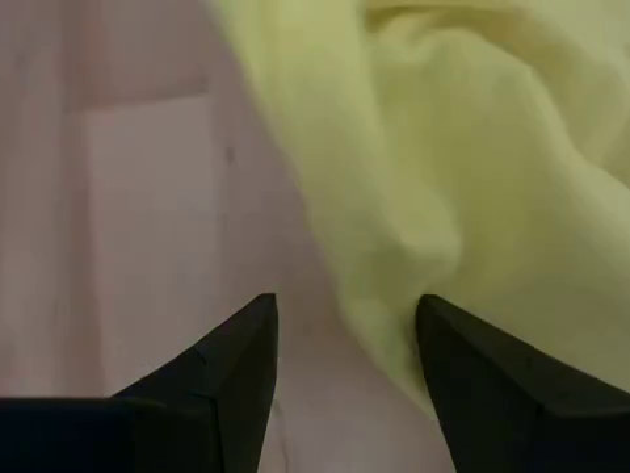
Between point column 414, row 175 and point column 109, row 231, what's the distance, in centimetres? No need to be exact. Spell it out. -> nine centimetres
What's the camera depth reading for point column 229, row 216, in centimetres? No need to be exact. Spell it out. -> thirteen centimetres
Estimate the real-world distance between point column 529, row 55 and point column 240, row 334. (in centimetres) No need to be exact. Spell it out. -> ten centimetres
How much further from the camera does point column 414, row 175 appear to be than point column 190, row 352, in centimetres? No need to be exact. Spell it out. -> five centimetres
